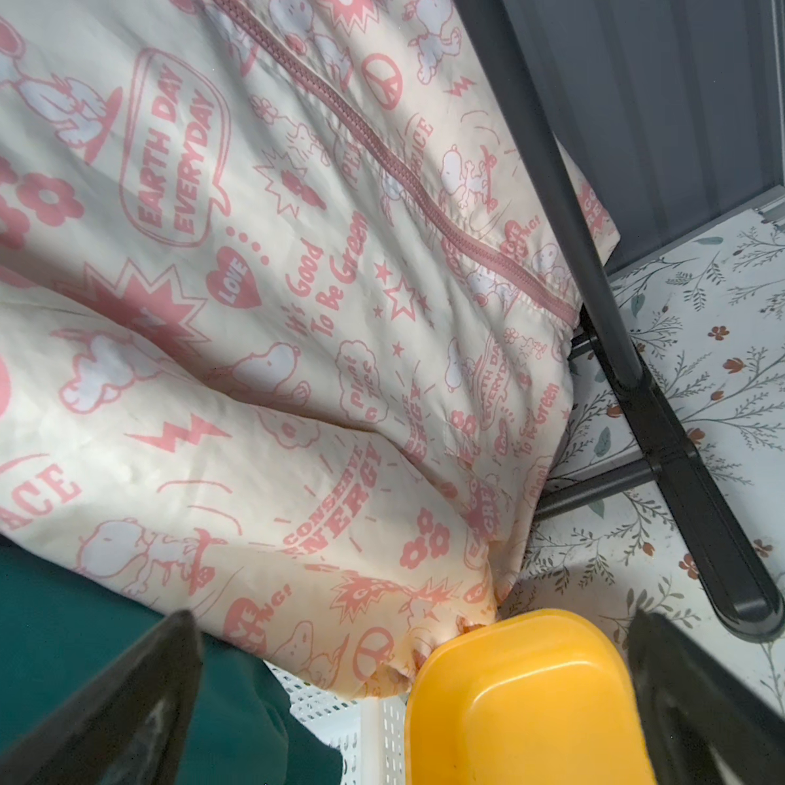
sideways offset the white perforated plastic basket seen at (343,717) vs gripper
In centimeters, please. No need to be exact.
Answer:
Left: 8 cm.
In the gripper frame, what's the up/down move from the current aim to the white perforated plastic basket seen at (343,717)? In centimeters, please. No need to be exact.
Answer:
Down: 36 cm.
